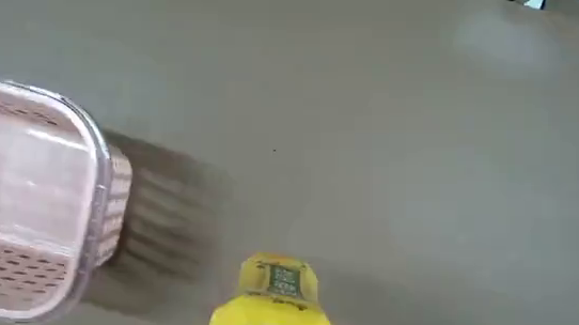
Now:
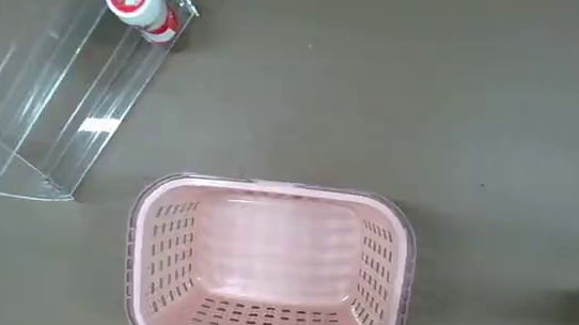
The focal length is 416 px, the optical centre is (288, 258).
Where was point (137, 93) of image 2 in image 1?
out of view
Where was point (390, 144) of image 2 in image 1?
[175, 85]
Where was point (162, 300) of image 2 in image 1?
out of view
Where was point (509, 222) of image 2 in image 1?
[299, 197]
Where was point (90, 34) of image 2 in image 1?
out of view
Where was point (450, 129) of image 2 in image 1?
[244, 81]
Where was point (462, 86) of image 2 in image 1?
[261, 35]
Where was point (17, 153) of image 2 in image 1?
out of view
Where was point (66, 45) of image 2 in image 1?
out of view
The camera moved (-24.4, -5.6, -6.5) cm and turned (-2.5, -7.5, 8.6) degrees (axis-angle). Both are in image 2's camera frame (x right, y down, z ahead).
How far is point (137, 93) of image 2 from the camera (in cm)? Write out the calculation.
Same point in image 1: out of view, so can't triangulate
Depth by eye ≈ 56.9 cm
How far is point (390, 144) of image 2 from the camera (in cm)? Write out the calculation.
Same point in image 1: (175, 85)
Lens distortion: small
Without the rotation = (175, 85) rotated by (2.5, 7.5, -8.6) degrees = (205, 84)
Shift in x = 205 - 390 = -185 px
Pixels from centre = 205 - 288 = -83 px
Depth = (focal length · move right - pixels from centre · move ahead) / shift = (416 · (-24.4) - (-83) · (-6.5)) / (-185) = (-10150.4 - 539.5) / (-185) = -10689.9 / (-185) = 57.8 cm
